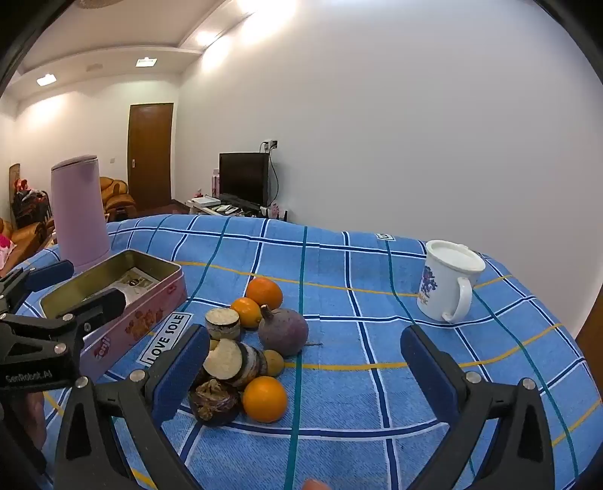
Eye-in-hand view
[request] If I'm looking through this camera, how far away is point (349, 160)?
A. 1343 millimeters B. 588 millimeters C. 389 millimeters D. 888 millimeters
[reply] A
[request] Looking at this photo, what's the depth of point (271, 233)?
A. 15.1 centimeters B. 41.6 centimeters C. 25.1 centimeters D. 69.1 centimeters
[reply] B
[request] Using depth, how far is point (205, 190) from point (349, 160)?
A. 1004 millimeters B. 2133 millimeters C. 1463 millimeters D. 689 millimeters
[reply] B
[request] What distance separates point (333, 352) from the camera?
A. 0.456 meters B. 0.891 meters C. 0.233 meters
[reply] C
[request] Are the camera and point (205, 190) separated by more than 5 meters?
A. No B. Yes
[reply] A
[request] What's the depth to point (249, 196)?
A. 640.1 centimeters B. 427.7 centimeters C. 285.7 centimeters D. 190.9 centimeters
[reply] D
